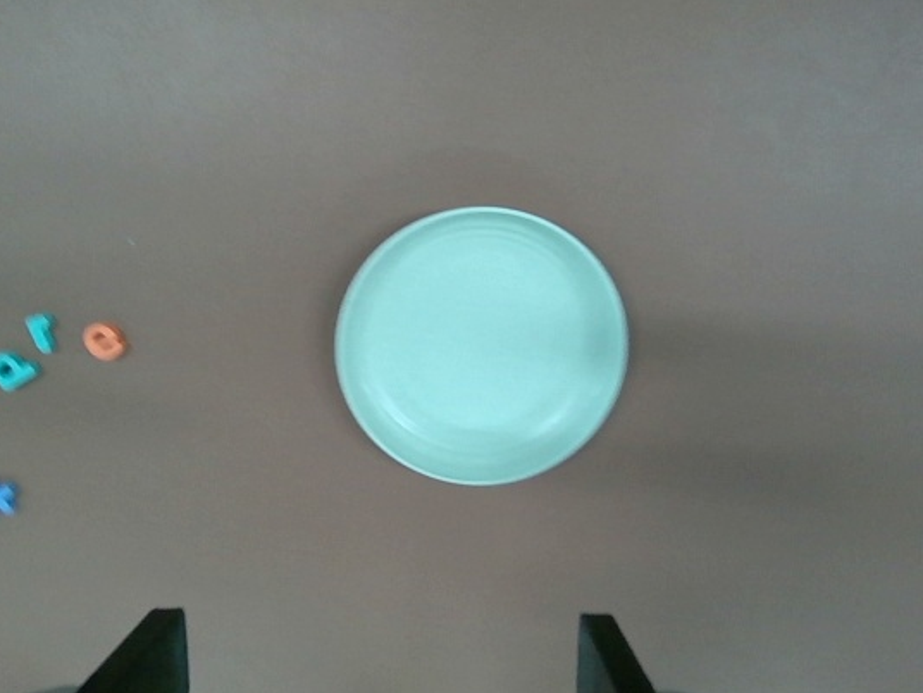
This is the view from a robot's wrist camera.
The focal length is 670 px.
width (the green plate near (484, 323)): 20.0cm
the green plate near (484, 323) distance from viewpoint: 47.3cm
